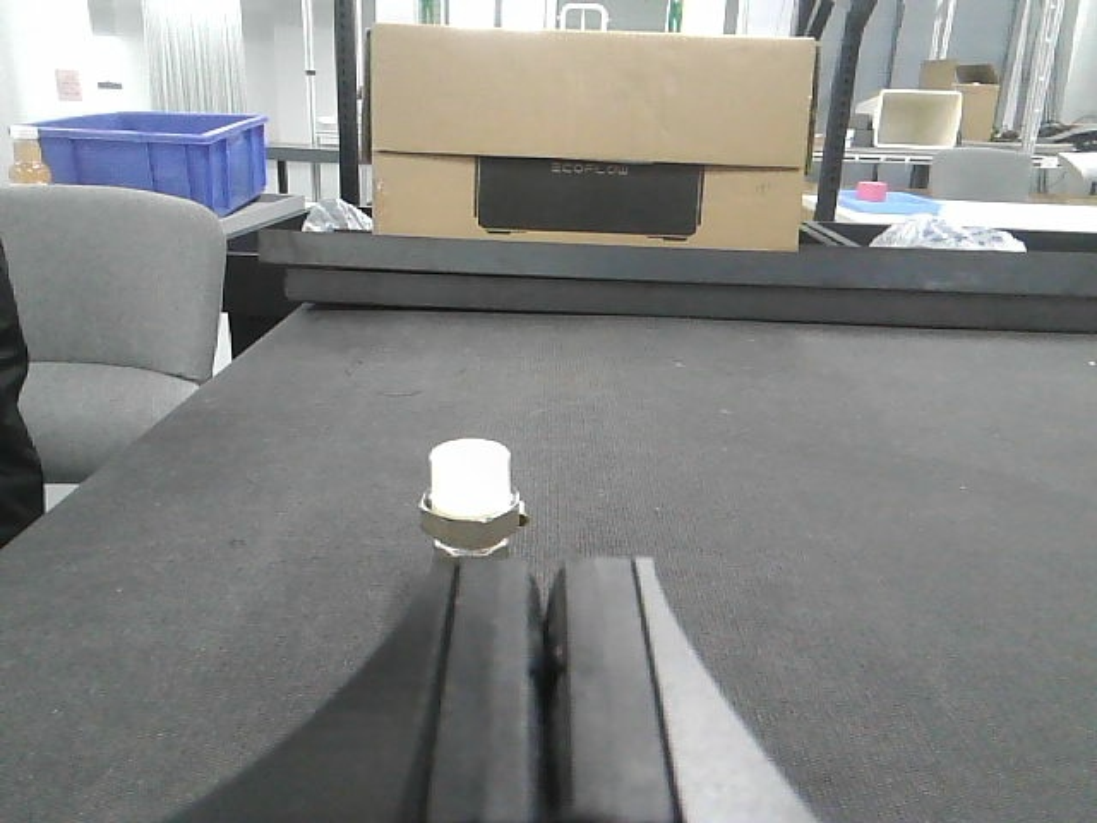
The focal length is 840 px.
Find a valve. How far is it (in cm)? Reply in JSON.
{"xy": [468, 499], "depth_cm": 34.6}
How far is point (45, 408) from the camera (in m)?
1.203
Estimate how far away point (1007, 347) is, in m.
0.858
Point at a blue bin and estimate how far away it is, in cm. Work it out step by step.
Location: (149, 153)
Edges: (44, 159), (267, 166)
Apparent size = √((267 − 44)² + (166 − 159)²) = 223 px
Actual size ≈ 39.8 cm
Distance from the camera = focal length × actual size / apparent size = 840 × 39.8 / 223 = 149.9 cm
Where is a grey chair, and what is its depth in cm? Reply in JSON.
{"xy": [95, 316], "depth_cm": 122.6}
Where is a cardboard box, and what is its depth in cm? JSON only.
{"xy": [593, 132], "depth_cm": 92.3}
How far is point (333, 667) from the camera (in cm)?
35.8
